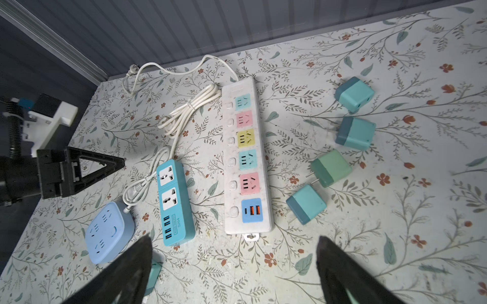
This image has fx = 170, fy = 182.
open gripper how much for the teal plug in centimeters? A rough figure will do.
5 centimetres
Estimate the camera's range to the white strip. Give it in centimeters. A rough figure will do.
32 centimetres
Tell me how far into the scene the teal plug sits, measured from the camera. Give it in centimeters. A rough figure will do.
26 centimetres
